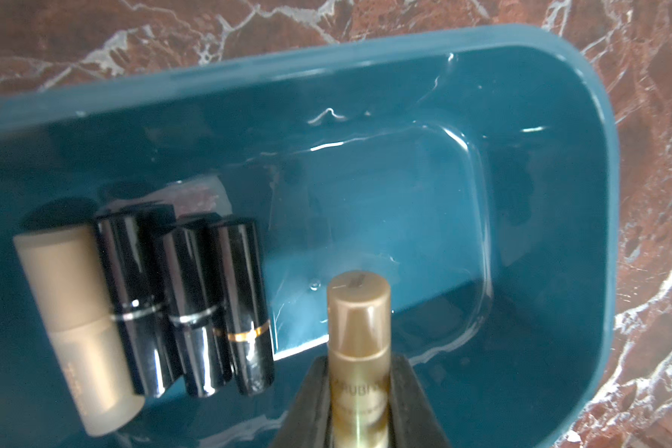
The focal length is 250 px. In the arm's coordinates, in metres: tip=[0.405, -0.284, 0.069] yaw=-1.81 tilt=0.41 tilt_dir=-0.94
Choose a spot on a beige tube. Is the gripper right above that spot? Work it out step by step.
Beige tube: at (358, 291)
Where the gripper would land: (360, 368)
Offset right in the picture ≈ -0.005 m
Offset up in the picture ≈ 0.036 m
Picture right, in the arm's axes = (cos(yaw), sin(yaw)) = (cos(-1.81), sin(-1.81)) = (-0.237, -0.972)
Picture up, in the arm's axes = (-sin(yaw), cos(yaw)) = (0.972, -0.237)
Move = offset right · picture right + offset up · picture up = -0.005 · (-0.237, -0.972) + 0.036 · (0.972, -0.237) = (0.036, -0.004) m
Target = tip + move = (0.405, -0.284) + (0.036, -0.004) = (0.441, -0.288) m
Length of the move = √(0.036² + (-0.004)²) = 0.036 m
Lined up (within 0.02 m)? 0.036 ≥ 0.02, so no
